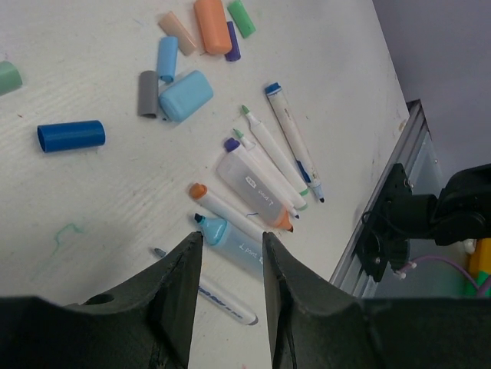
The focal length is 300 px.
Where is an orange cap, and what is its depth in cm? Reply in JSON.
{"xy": [198, 190], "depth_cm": 22.1}
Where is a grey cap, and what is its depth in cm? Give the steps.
Position in the image: (149, 78)
Edge pixels: (148, 71), (148, 117)
Apparent span = 117 - 71 = 46 px
True span ≈ 3.1 cm
Depth = focal length · true span / apparent span = 300 · 3.1 / 46 = 20.2 cm
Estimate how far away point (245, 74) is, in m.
0.275
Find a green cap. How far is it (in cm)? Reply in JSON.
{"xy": [239, 13], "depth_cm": 26.4}
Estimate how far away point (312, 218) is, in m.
0.330
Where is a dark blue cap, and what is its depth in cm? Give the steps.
Position in the image: (79, 134)
Edge pixels: (70, 123), (72, 148)
Apparent span = √((72 - 70)² + (148 - 123)²) = 25 px
True span ≈ 1.4 cm
Depth = focal length · true span / apparent span = 300 · 1.4 / 25 = 16.8 cm
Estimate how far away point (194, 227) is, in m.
0.225
